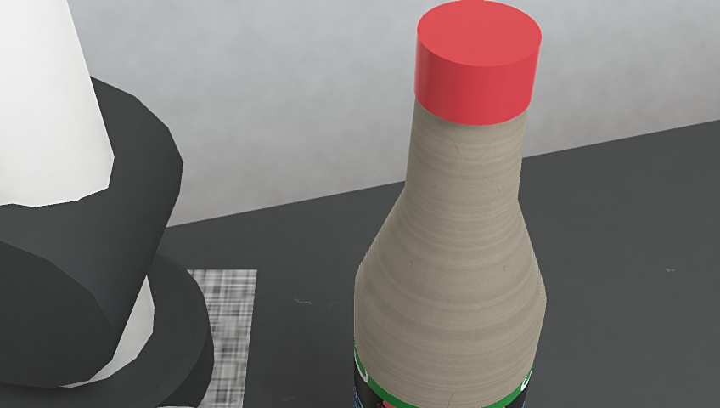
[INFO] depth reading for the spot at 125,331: 36.5 centimetres
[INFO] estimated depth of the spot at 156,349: 38.2 centimetres
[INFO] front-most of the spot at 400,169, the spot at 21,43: the spot at 21,43
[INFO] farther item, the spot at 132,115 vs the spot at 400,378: the spot at 132,115
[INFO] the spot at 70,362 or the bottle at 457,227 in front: the bottle at 457,227
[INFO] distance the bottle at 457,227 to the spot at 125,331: 18.8 centimetres
